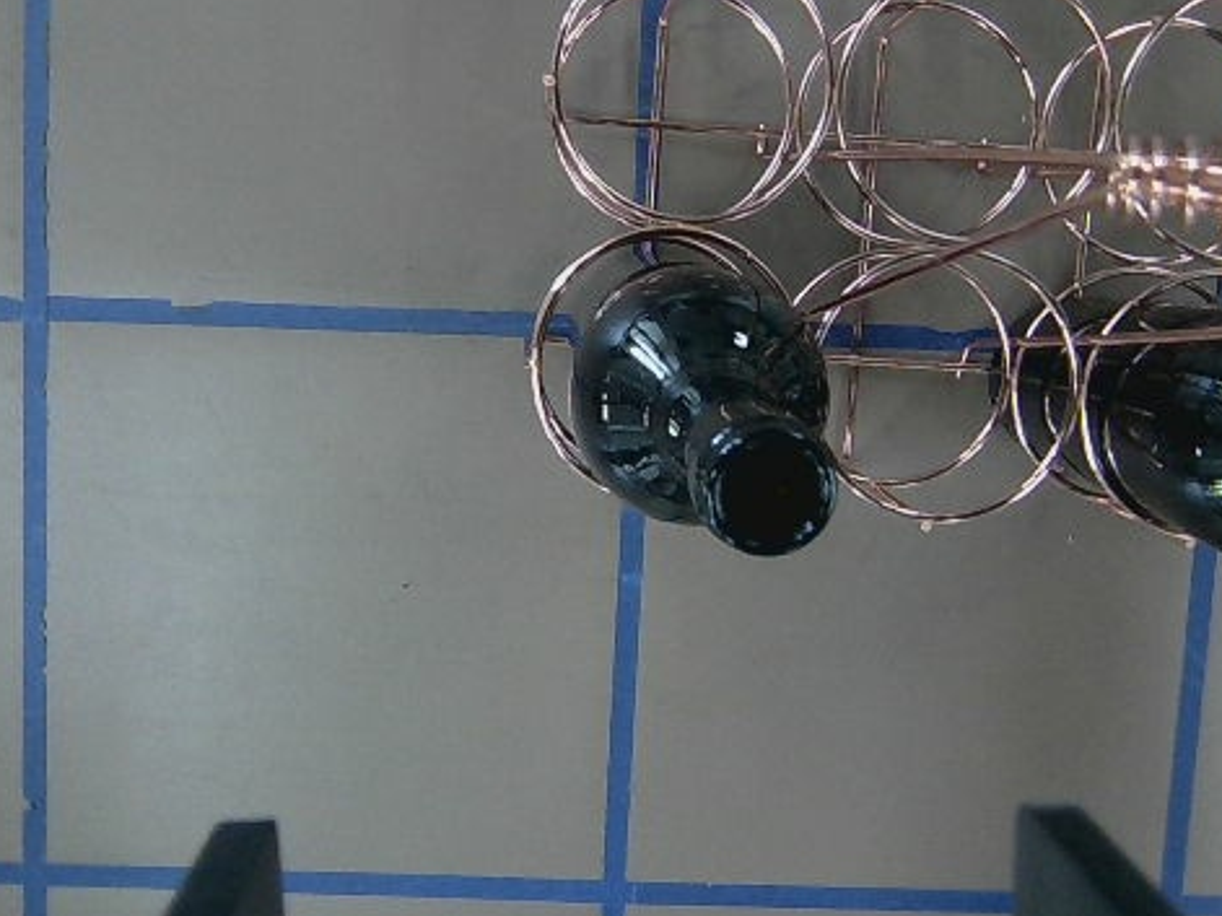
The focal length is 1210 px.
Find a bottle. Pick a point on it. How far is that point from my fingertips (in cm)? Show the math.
Where the fingertips would meet: pixel (638, 829), depth ≈ 16.0 cm
Bottle: pixel (696, 367), depth ≈ 31.3 cm
Ahead = object depth - fingertip depth = 31.3 - 16.0 = 15.3 cm
Right of the fingertips ≈ 2.6 cm
Down from the fingertips ≈ -6.5 cm
Distance = √(ahead² + right² + down²) = √(15.3² + 2.6² + (-6.5)²) = 16.8 cm
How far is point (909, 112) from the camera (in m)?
0.479
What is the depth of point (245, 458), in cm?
49.2
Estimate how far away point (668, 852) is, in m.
0.509
